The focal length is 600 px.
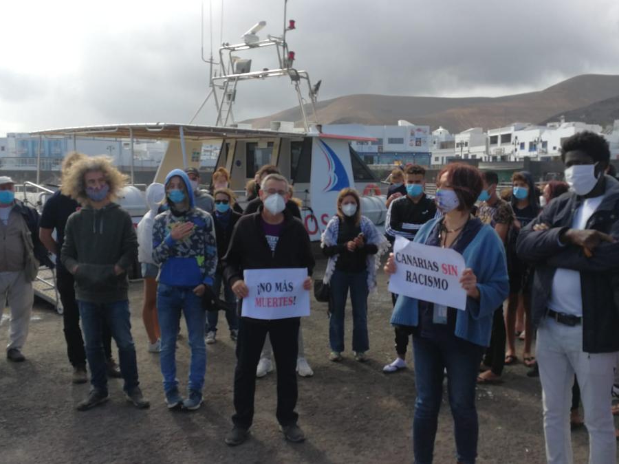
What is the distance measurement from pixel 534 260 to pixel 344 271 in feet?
8.96

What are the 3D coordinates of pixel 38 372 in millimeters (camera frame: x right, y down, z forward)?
(-2542, 1327, 5821)

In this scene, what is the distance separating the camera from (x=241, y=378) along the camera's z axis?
4228mm

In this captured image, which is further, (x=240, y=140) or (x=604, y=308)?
(x=240, y=140)

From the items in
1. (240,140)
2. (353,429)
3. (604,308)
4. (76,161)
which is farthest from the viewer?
(240,140)

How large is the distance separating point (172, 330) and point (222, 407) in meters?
0.75

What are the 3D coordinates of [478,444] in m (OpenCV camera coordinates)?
(1.17, 1.48, 4.13)

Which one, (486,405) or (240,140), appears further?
(240,140)

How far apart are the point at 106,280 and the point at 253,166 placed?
26.2 feet

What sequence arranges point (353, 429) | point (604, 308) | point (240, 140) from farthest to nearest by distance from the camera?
point (240, 140)
point (353, 429)
point (604, 308)

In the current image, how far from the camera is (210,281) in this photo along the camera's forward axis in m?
4.80

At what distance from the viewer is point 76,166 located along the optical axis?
16.6 ft

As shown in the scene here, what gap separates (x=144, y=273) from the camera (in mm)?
6159

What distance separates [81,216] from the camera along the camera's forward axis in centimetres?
493

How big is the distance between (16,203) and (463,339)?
4.96m

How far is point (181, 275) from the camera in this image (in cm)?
470

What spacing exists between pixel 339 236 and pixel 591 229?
9.85 ft

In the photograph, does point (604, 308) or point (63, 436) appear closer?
point (604, 308)

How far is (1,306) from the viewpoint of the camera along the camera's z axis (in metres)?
6.17

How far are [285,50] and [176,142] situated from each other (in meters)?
2.97

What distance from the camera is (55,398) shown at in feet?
17.0

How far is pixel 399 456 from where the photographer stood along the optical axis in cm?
398

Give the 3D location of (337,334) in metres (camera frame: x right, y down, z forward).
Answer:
(0.28, 1.02, 6.00)
